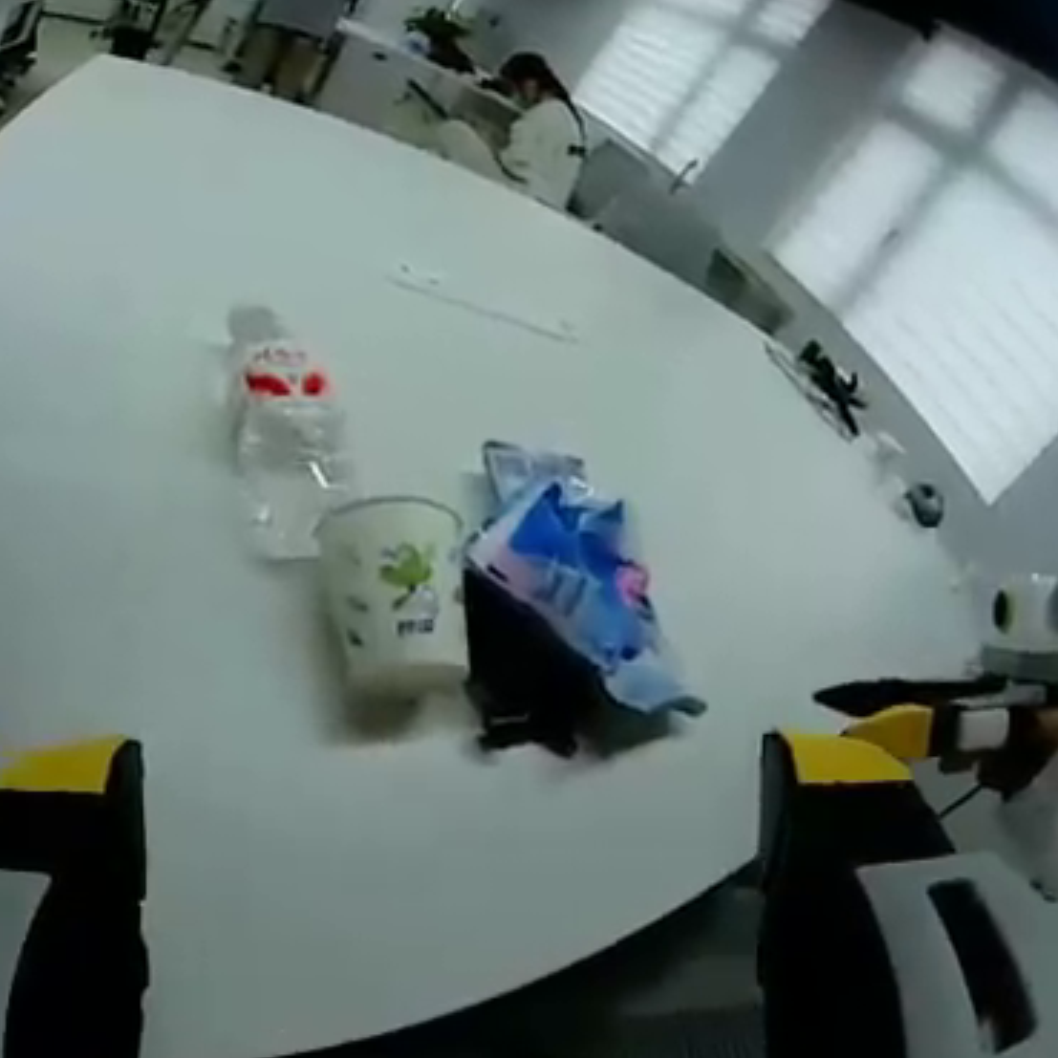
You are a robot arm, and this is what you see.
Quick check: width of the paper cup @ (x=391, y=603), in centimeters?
My estimate is 6.1 centimeters.
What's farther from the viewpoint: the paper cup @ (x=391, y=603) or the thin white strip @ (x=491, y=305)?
I think the thin white strip.
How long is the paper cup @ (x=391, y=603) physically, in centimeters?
9.3 centimeters or so.
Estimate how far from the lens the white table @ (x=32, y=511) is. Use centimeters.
24.6 centimeters, roughly.
